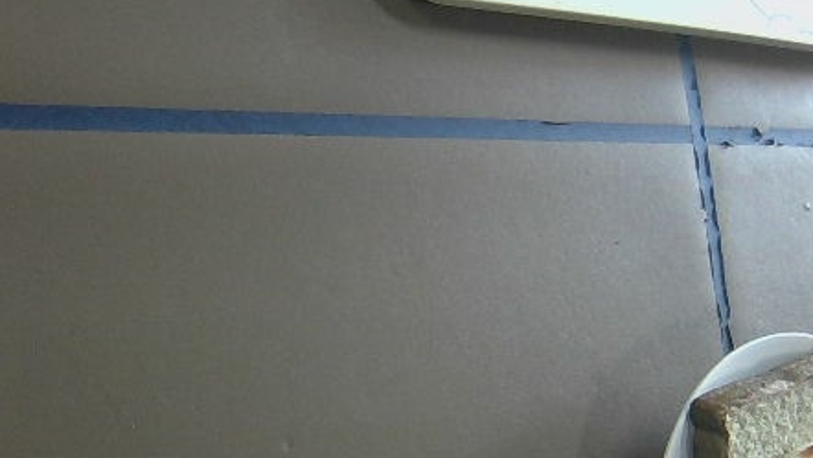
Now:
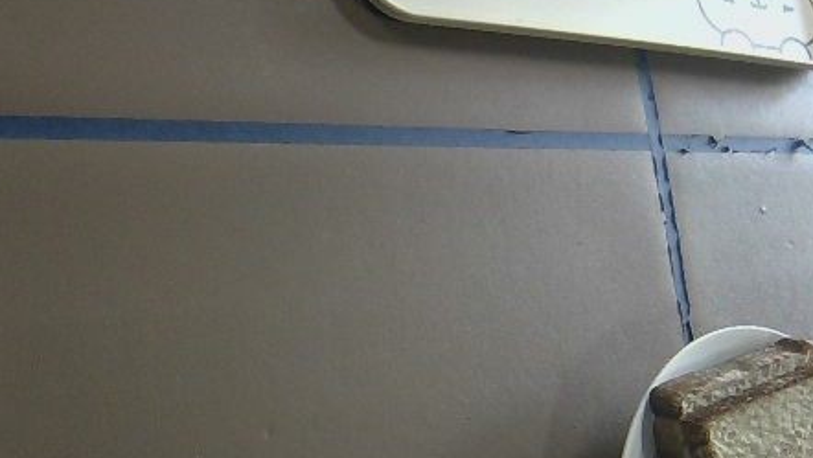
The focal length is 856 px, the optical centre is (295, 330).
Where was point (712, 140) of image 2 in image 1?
[756, 132]
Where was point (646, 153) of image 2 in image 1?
[687, 146]
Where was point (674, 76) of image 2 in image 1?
[718, 64]
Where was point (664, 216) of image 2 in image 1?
[705, 213]
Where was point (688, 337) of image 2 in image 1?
[728, 342]
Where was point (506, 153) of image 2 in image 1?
[542, 146]
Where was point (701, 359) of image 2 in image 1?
[745, 368]
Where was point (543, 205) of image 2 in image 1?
[579, 201]
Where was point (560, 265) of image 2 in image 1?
[595, 266]
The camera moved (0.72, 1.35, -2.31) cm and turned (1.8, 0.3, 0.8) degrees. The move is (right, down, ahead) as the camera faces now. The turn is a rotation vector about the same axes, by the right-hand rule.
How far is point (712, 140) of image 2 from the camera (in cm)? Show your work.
Same point in image 1: (756, 132)
Lens distortion: small
Corrected for the turn = (756, 132) rotated by (-1.8, -0.3, -0.8) degrees = (745, 154)
Disparity in x = 745 − 712 = 33 px
Pixels from centre = 745 − 295 = 450 px
Depth = (focal length × move right − pixels from centre × move ahead) ÷ disparity = (856 × 0.72 − 450 × (-2.31)) ÷ 33 = (616.32 − (-1039.5)) ÷ 33 = 1655.82 ÷ 33 = 50.2 cm
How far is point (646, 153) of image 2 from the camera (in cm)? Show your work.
Same point in image 1: (687, 146)
Lens distortion: small
Corrected for the turn = (687, 146) rotated by (-1.8, -0.3, -0.8) degrees = (677, 169)
Disparity in x = 677 − 646 = 31 px
Pixels from centre = 677 − 295 = 382 px
Depth = (focal length × move right − pixels from centre × move ahead) ÷ disparity = (856 × 0.72 − 382 × (-2.31)) ÷ 31 = (616.32 − (-882.42)) ÷ 31 = 1498.74 ÷ 31 = 48.3 cm
